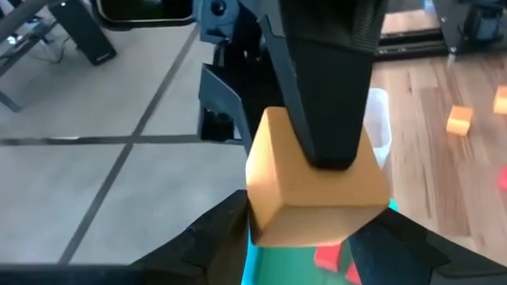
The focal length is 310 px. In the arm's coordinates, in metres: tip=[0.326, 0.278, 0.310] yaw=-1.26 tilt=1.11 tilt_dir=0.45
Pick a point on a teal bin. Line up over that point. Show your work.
Teal bin: pixel (283, 276)
Spot straight below the gripper: (302, 206)
Gap right in the picture ≈ -0.084 m
Gap up in the picture ≈ 0.095 m, ignoring height (the point only appears below the landing spot because of the viewpoint)
Picture right, in the arm's axes = (cos(yaw), sin(yaw)) = (cos(-1.26), sin(-1.26)) = (0.306, -0.952)
Picture up, in the arm's axes = (-sin(yaw), cos(yaw)) = (0.952, 0.306)
Move = gap right × picture right + gap up × picture up = -0.084 × (0.306, -0.952) + 0.095 × (0.952, 0.306) = (0.065, 0.109) m
Target = tip + move = (0.326, 0.278) + (0.065, 0.109) = (0.391, 0.387) m
Length of the move = √(0.065² + 0.109²) = 0.127 m
Already lined up (within 0.02 m)? 0.127 ≥ 0.02, so no
